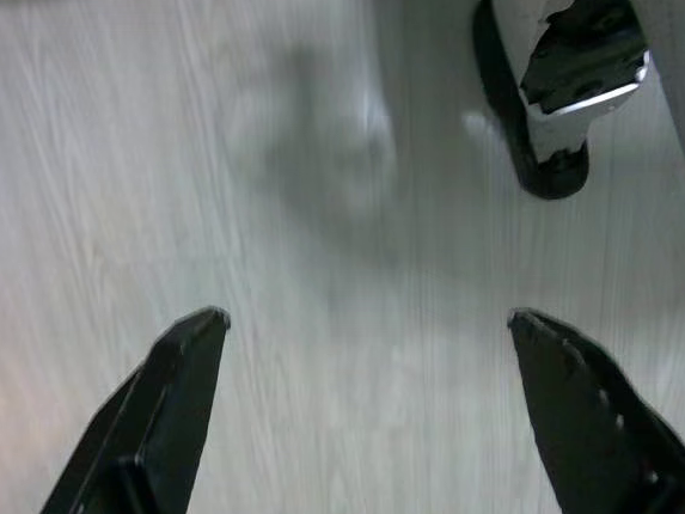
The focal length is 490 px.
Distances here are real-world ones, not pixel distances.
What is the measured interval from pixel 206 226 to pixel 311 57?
0.719 feet

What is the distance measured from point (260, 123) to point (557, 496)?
0.489 meters

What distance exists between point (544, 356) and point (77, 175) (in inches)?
22.91

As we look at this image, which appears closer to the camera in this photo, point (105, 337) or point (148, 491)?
point (148, 491)

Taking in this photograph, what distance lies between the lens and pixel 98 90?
0.519 meters

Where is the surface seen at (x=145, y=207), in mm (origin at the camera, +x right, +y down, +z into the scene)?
(-228, -57, 556)

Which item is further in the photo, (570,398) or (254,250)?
(254,250)

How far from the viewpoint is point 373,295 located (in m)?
0.561

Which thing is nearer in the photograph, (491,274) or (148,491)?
(148,491)

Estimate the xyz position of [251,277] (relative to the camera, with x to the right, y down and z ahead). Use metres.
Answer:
(-0.105, 0.024, 0.562)

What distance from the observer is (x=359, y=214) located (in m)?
0.537

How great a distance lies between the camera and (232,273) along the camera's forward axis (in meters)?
0.563

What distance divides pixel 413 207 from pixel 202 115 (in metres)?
0.248

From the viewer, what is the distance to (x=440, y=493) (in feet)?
2.115

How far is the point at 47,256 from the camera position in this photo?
1.919 ft

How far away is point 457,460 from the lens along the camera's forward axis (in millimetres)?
626

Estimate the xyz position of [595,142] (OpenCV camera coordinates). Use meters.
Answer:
(0.262, -0.118, 0.506)

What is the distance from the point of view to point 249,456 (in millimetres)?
645

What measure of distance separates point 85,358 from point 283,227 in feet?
1.062

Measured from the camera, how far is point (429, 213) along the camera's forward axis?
530 millimetres

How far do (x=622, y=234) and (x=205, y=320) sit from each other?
1.775 feet
